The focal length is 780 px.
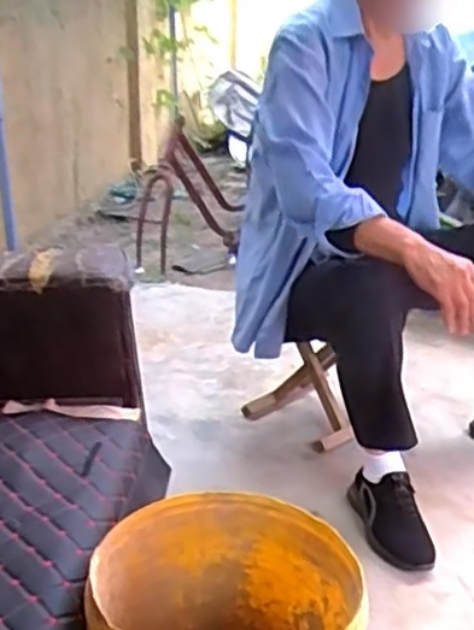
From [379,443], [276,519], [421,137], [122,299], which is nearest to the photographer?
[276,519]

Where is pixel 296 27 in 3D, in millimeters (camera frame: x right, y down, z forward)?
(105, -494, 1463)

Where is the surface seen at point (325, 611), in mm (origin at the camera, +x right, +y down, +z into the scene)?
(110, 371, 933)

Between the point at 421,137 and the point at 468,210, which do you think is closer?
the point at 421,137

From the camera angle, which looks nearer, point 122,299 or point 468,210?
point 122,299

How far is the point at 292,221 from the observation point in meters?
1.60

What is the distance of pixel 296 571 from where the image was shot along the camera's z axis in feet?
3.22

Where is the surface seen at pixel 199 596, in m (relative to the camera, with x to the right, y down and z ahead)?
(-0.052, 0.386, 1.026)

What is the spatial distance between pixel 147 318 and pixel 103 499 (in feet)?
5.07

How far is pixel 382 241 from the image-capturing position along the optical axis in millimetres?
1346

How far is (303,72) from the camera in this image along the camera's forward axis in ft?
4.84

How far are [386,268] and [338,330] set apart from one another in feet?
0.65

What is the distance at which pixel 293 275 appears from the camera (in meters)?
1.59

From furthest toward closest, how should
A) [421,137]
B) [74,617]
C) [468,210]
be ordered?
[468,210] > [421,137] > [74,617]

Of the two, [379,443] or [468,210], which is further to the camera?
[468,210]

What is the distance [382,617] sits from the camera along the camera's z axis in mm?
1261

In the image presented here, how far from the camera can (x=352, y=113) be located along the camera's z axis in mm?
1520

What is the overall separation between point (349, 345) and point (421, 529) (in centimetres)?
38.6

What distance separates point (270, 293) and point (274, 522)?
0.77 m

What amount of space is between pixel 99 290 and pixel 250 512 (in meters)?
0.45

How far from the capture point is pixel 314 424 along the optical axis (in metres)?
1.87

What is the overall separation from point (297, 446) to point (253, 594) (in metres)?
0.78

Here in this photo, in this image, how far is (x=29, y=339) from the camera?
1.28 metres
